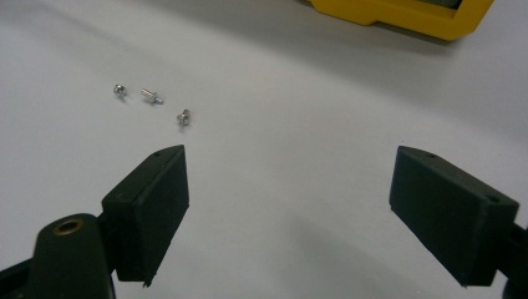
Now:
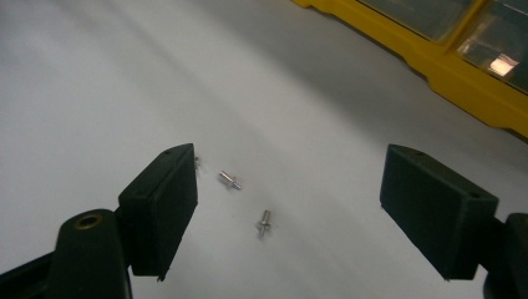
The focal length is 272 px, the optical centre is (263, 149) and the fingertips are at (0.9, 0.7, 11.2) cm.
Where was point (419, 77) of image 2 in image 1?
[307, 6]
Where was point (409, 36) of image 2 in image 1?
out of view
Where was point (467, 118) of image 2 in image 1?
[347, 25]
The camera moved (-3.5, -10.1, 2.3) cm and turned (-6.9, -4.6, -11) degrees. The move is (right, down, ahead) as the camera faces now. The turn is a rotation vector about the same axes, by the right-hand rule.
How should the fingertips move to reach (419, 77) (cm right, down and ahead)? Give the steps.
In image 1: (307, 6)
Lens distortion: small
With the camera's turn undone = (307, 6) rotated by (6.9, 4.6, 11) degrees = (366, -28)
Disparity in y = -28 - 77 = -105 px
Pixels from centre = -28 - 149 = -177 px
Depth = (focal length · move down - pixels from centre · move ahead) / disparity = (272 · (-10.1) - (-177) · 2.3) / (-105) = (-2747.2 - (-407.1)) / (-105) = -2340.1 / (-105) = 22.3 cm
Right of the camera = (x - centre x) · depth / focal length = (419 - 263) · 22.3 / 272 = 12.8 cm
Down from the camera = (y - centre y) · depth / focal length = (77 - 149) · 22.3 / 272 = -5.9 cm
From the fingertips = (right, down, depth) - fingertips = (12.8, -5.9, 22.3) - (0.9, 0.7, 11.2) = (11.9, -6.6, 11.1) cm
If I closed now, would that point be between the fingertips? no
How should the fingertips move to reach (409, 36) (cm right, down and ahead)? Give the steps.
In image 1: out of view, so can't triangulate
Estimated depth ≈ 20.9 cm
Right of the camera = (x - centre x) · depth / focal length = (409 - 263) · 20.9 / 272 = 11.2 cm
Down from the camera = (y - centre y) · depth / focal length = (36 - 149) · 20.9 / 272 = -8.7 cm
From the fingertips = (right, down, depth) - fingertips = (11.2, -8.7, 20.9) - (0.9, 0.7, 11.2) = (10.3, -9.4, 9.7) cm
If I closed now, would that point be between the fingertips? no
